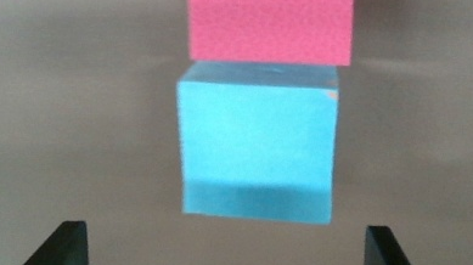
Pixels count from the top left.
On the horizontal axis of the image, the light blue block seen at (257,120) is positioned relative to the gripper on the right.
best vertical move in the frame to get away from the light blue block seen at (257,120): down
